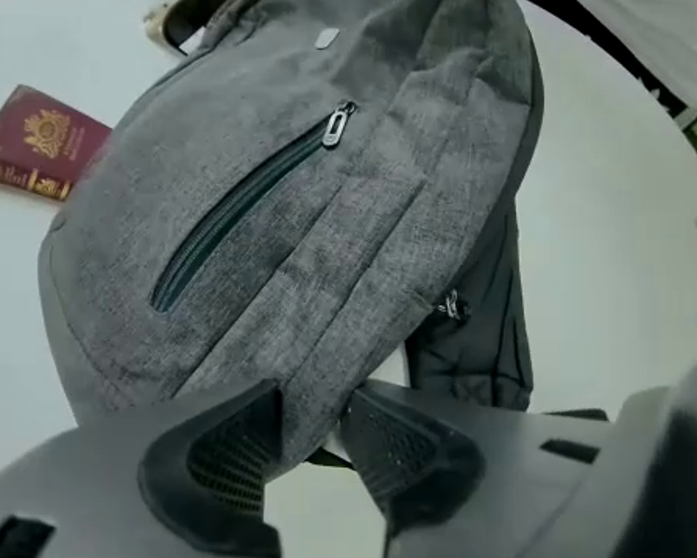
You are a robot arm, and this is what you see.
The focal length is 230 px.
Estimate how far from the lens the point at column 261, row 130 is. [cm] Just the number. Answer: 10.7
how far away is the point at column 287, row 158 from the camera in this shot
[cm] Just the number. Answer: 10.6
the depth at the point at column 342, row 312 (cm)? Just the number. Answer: 9.7
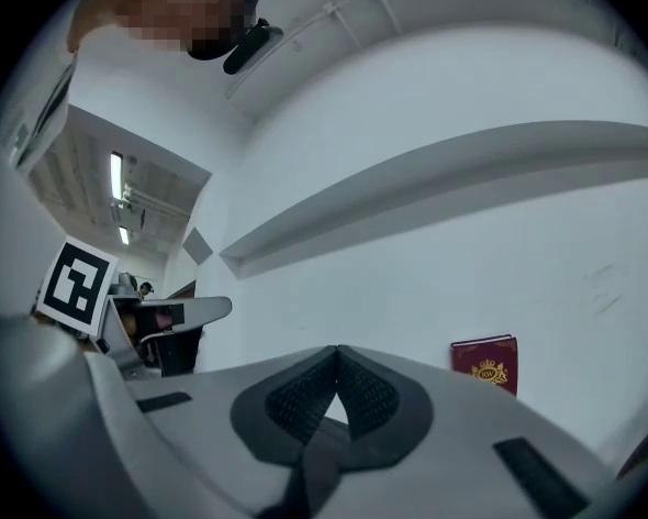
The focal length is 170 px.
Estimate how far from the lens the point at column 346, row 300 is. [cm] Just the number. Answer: 56.4
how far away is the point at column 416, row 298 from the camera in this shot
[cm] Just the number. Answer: 43.0
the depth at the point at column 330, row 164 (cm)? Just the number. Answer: 54.0
